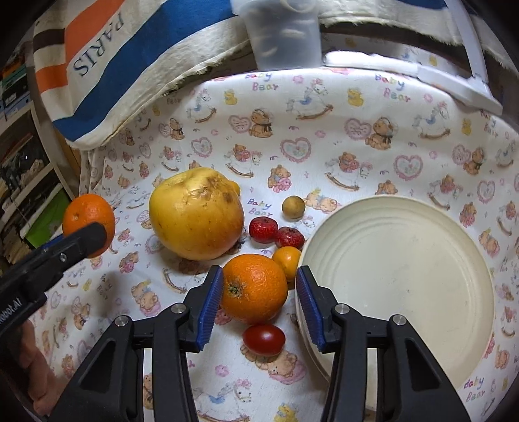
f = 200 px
Operator: Does the cream plate at (399, 286) come after or before the image centre in a right-to-left scan? Return JSON.
Robot: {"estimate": "before"}
Operator: If the camera image is displayed rotated a half-turn, which side, left or right, would the brown round fruit at (293, 206) be on relative to the apple? Return JSON.
Robot: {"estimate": "left"}
Operator: Would the small orange fruit at (287, 259) have to shift right in the image to move horizontally toward the apple? Return JSON.
Robot: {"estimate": "no"}
Operator: If only the left half of the picture were kept, would the part of the cream plate at (399, 286) be cropped out? Return JSON.
Robot: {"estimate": "yes"}
Operator: If a horizontal line swept down the image from its top edge, which would it touch first, the red tomato at (264, 339) or the small orange fruit at (287, 259)? Return JSON.
Robot: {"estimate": "the small orange fruit"}
